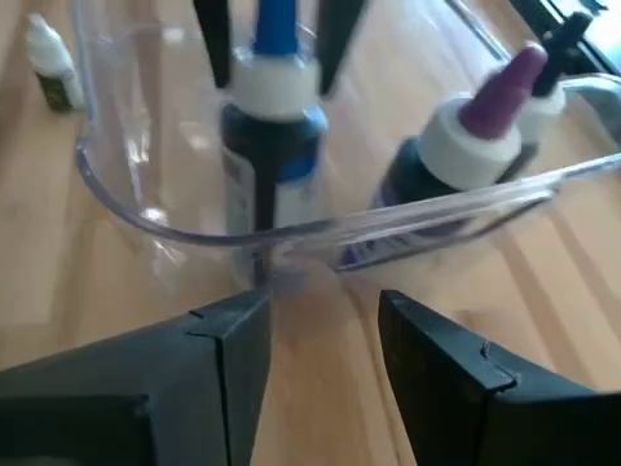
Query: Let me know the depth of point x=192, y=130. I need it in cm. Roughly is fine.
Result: That's 24 centimetres.
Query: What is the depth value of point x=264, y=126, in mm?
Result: It's roughly 124 millimetres from the lens.
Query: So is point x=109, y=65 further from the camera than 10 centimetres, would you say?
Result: Yes.
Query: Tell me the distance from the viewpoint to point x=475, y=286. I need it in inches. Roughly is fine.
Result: Its depth is about 9 inches.
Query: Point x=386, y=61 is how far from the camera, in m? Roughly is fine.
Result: I'd say 0.31 metres.
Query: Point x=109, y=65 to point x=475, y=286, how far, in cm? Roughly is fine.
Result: It comes to 25 centimetres.
